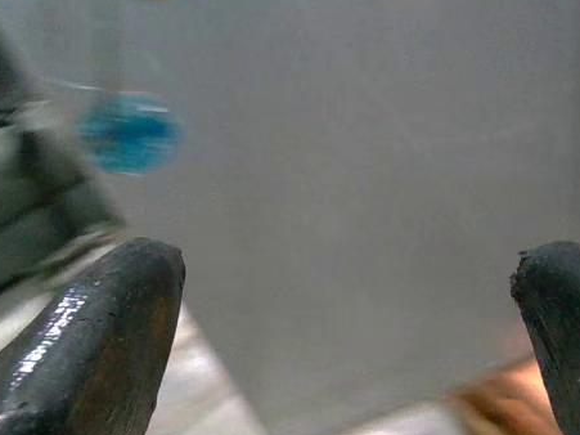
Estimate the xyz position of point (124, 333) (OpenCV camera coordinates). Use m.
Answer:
(-0.023, 0.016, 0.071)

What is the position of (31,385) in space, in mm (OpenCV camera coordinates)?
(-29, 19, 59)

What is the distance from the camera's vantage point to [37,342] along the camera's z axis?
0.06 meters

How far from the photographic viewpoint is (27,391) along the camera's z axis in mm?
58

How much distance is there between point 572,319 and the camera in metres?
0.08

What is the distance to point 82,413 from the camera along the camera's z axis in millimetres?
61

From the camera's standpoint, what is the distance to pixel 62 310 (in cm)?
6.9

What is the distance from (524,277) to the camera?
0.09 metres

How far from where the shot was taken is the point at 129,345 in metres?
0.07

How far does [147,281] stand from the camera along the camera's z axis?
0.268ft

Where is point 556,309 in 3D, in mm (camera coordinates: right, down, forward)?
(44, 15, 82)

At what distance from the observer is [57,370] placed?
6.1 centimetres
